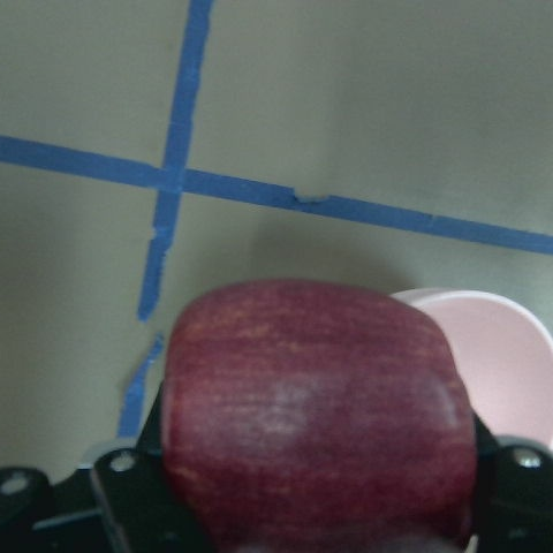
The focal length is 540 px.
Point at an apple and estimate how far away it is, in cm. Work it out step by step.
Position in the image: (318, 432)
Endpoints: (163, 416), (471, 416)
Size in pixels = 471 - 163 = 308 px
Real size ≈ 6.8 cm
Distance = focal length · real size / size in pixels = 540 · 6.8 / 308 = 11.9 cm
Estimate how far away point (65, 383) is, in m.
0.234
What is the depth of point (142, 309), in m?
0.235
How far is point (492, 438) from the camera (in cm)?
11.7
